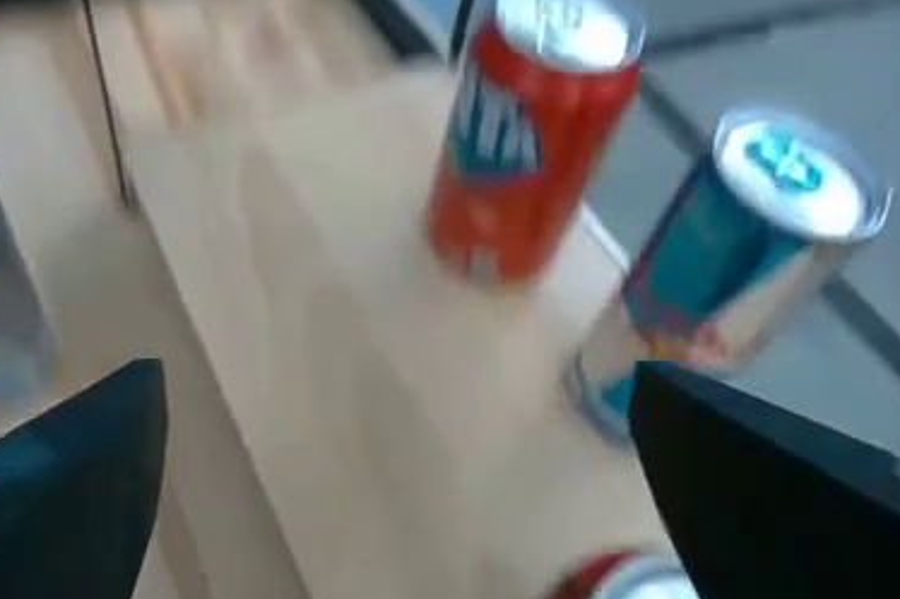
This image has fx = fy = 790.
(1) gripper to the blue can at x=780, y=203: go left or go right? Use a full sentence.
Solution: In the photo, the blue can at x=780, y=203 is found to the right of the gripper.
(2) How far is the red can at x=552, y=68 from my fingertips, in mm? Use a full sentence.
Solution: The red can at x=552, y=68 lies roughly 193 mm from the fingertips.
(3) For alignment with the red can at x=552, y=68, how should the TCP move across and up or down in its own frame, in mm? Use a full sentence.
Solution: The in-plane displacement from the gripper axis to the red can at x=552, y=68 amounts to 60 mm right and 25 mm up.
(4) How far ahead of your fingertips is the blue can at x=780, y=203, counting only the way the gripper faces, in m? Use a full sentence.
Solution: The remaining forward travel before the fingers are even with the blue can at x=780, y=203 is 0.114 m.
